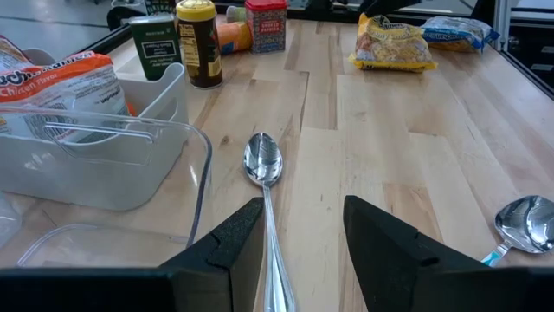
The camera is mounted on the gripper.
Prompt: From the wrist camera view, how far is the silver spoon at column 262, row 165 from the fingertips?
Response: About 164 mm

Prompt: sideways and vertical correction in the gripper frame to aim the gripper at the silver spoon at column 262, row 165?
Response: Left by 27 mm / down by 43 mm

